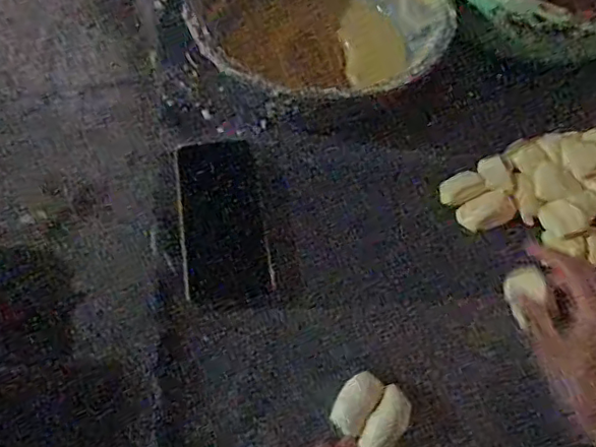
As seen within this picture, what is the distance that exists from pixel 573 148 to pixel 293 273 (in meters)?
0.318

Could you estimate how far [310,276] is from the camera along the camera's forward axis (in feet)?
1.858

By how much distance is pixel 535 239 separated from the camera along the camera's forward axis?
563 mm

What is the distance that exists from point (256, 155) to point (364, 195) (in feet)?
0.388

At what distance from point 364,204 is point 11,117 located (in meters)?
1.297

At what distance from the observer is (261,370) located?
51.7 cm

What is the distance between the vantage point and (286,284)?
558mm

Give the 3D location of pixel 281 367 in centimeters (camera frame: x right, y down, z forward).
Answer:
(-1.5, 13.1, 52.5)

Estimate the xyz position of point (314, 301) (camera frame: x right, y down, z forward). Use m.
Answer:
(0.016, 0.075, 0.559)

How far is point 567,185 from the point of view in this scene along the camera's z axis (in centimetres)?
57.8

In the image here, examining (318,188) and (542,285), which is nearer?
(542,285)

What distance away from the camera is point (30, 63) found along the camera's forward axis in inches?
72.13

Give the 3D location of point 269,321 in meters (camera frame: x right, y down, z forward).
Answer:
(-0.027, 0.091, 0.539)

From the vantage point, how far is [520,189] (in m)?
0.579

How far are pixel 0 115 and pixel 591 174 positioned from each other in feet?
4.857

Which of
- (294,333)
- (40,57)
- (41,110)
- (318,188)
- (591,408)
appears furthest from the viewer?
(40,57)

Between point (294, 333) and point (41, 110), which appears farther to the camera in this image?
point (41, 110)

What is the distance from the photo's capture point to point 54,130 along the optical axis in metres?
1.633

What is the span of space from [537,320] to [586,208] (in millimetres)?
170

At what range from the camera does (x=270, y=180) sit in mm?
590

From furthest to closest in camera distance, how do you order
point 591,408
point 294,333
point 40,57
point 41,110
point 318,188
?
point 40,57 > point 41,110 > point 318,188 > point 294,333 > point 591,408

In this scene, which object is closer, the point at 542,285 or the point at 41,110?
the point at 542,285

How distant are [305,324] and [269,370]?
0.186 ft
